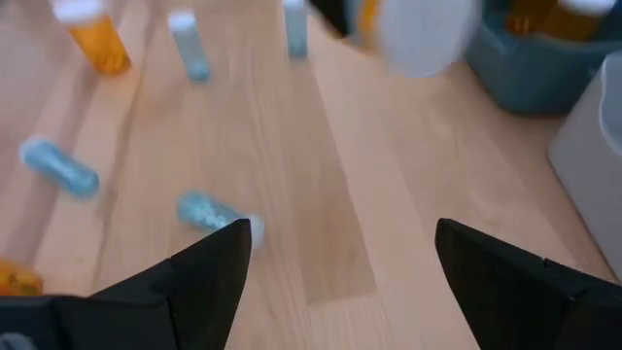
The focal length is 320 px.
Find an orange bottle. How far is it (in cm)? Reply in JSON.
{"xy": [81, 14], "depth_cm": 30.1}
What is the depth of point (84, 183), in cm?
24.9
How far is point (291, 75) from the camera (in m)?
0.342
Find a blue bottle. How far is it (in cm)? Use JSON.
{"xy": [44, 158], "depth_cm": 25.0}
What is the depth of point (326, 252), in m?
0.224
